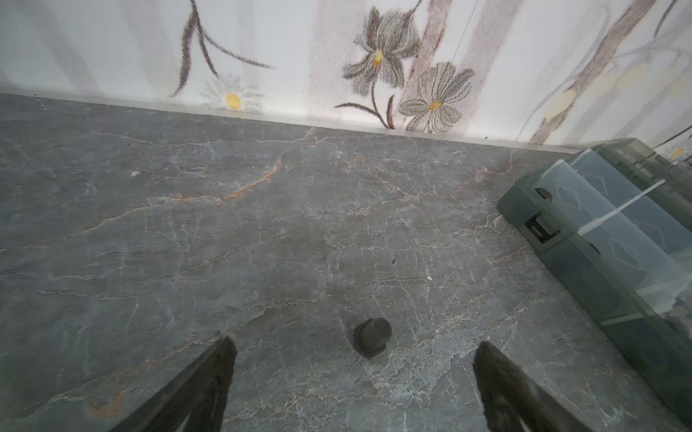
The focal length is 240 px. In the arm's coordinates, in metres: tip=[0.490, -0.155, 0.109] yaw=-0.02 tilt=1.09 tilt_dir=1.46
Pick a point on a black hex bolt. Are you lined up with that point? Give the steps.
Black hex bolt: pixel (373, 332)
Spot straight below the gripper: (326, 373)
Offset right in the picture ≈ 0.027 m
Offset up in the picture ≈ 0.020 m
Picture right, in the arm's axes = (cos(yaw), sin(yaw)) = (cos(-0.02), sin(-0.02)) = (1.000, -0.020)
Picture up, in the arm's axes = (-sin(yaw), cos(yaw)) = (0.020, 1.000)
Move = offset right * picture right + offset up * picture up = 0.027 * (1.000, -0.020) + 0.020 * (0.020, 1.000) = (0.027, 0.019) m
Goal = tip + move = (0.490, -0.155) + (0.027, 0.019) = (0.517, -0.136) m
Length of the move = sqrt(0.027^2 + 0.019^2) = 0.033 m
Lined up (within 0.02 m)? 0.033 >= 0.02, so no
